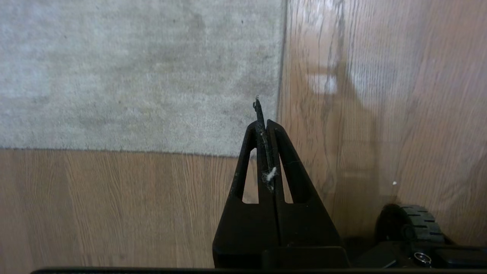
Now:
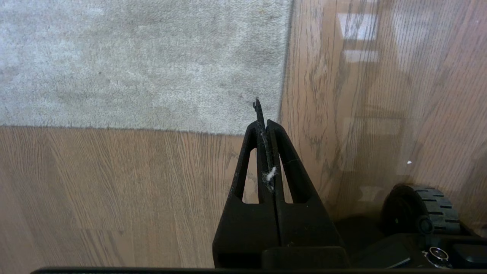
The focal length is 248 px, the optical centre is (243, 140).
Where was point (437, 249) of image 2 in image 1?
[421, 254]
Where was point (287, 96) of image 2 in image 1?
[281, 122]
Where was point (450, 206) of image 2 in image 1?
[433, 220]
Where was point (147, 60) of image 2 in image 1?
[161, 91]
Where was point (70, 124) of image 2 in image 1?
[87, 146]
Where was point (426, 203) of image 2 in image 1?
[411, 217]
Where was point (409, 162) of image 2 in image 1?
[394, 183]
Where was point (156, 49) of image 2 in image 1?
[170, 82]
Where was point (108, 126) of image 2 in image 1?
[121, 149]
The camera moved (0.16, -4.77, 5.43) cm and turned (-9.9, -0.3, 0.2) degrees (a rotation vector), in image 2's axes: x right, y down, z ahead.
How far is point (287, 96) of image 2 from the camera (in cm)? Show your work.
Match in image 1: (281, 122)
Lens distortion: small
With the camera's turn undone = (281, 122) rotated by (9.9, 0.3, -0.2) degrees = (283, 78)
Disparity in y = 78 - 96 = -18 px
Pixels from centre = 78 - 140 = -62 px
Depth = (focal length * move down - pixels from centre * move ahead) / disparity = (248 * (-4.77) - (-62) * 5.43) / (-18) = (-1182.96 - (-336.66)) / (-18) = -846.3 / (-18) = 47.0 cm
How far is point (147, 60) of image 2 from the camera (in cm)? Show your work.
Match in image 1: (161, 91)
Lens distortion: small
With the camera's turn undone = (161, 91) rotated by (9.9, 0.3, -0.2) degrees = (158, 45)
Disparity in y = 45 - 60 = -15 px
Pixels from centre = 45 - 140 = -95 px
Depth = (focal length * move down - pixels from centre * move ahead) / disparity = (248 * (-4.77) - (-95) * 5.43) / (-15) = (-1182.96 - (-515.85)) / (-15) = -667.11 / (-15) = 44.5 cm
